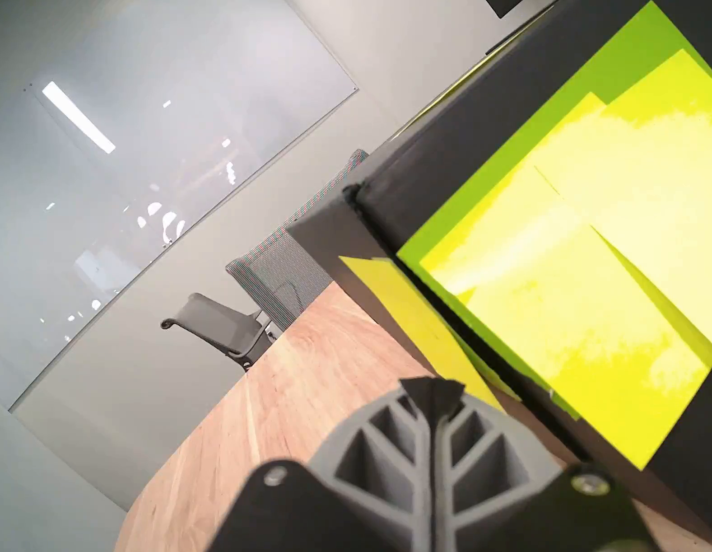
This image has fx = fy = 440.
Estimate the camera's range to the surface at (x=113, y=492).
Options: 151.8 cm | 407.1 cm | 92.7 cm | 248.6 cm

248.6 cm

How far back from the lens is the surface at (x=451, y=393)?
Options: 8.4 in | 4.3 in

4.3 in

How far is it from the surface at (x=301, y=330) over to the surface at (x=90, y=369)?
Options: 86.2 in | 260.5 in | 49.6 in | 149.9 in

86.2 in

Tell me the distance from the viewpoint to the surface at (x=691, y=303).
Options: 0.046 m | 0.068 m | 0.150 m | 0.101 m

0.101 m

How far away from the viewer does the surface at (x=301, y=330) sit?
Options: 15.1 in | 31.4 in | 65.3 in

31.4 in

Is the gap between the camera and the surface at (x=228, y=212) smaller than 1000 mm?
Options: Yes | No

No

